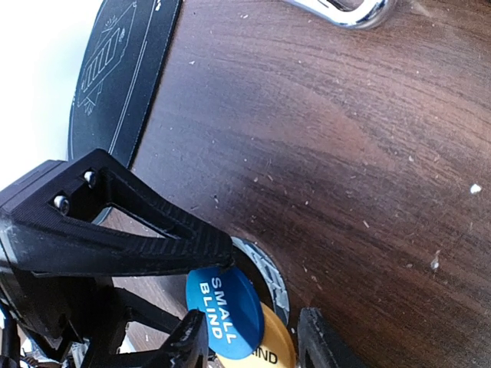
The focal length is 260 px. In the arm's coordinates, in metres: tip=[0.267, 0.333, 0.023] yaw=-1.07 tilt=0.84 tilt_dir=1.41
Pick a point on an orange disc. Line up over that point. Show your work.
Orange disc: at (272, 352)
Where the gripper would land: (253, 321)
Offset right in the picture ≈ 0.008 m
Offset up in the picture ≈ -0.012 m
Picture right, in the arm's axes = (cos(yaw), sin(yaw)) = (cos(-1.07), sin(-1.07)) = (0.480, -0.877)
Picture up, in the arm's axes = (-sin(yaw), cos(yaw)) = (0.877, 0.480)
Move = offset right × picture right + offset up × picture up = 0.008 × (0.480, -0.877) + (-0.012) × (0.877, 0.480) = (-0.007, -0.013) m
Goal = tip + move = (0.267, 0.333) + (-0.007, -0.013) = (0.260, 0.320) m
Distance to move = √((-0.007)² + (-0.013)²) = 0.015 m
Lined up before moving (within 0.02 m)? 0.015 < 0.02, so yes
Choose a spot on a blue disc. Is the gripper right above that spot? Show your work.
Blue disc: at (223, 310)
Where the gripper would land: (253, 321)
Offset right in the picture ≈ -0.014 m
Offset up in the picture ≈ 0.001 m
Picture right, in the arm's axes = (cos(yaw), sin(yaw)) = (cos(-1.07), sin(-1.07)) = (0.480, -0.877)
Picture up, in the arm's axes = (-sin(yaw), cos(yaw)) = (0.877, 0.480)
Move = offset right × picture right + offset up × picture up = -0.014 × (0.480, -0.877) + 0.001 × (0.877, 0.480) = (-0.006, 0.013) m
Goal = tip + move = (0.267, 0.333) + (-0.006, 0.013) = (0.261, 0.346) m
Distance to move = √((-0.006)² + 0.013²) = 0.014 m
Lined up (within 0.02 m)? 0.014 < 0.02, so yes
